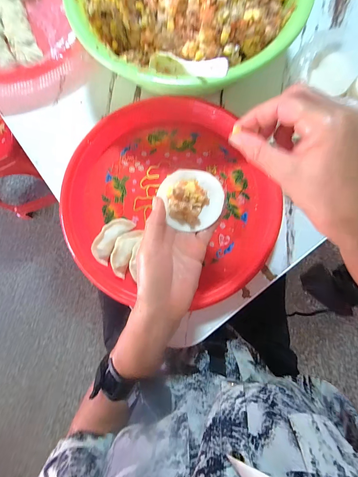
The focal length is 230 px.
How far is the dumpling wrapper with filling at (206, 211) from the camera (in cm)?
26.5
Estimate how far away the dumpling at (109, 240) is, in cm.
35.0
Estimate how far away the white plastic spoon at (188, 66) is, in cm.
30.7
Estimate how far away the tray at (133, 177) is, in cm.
35.6
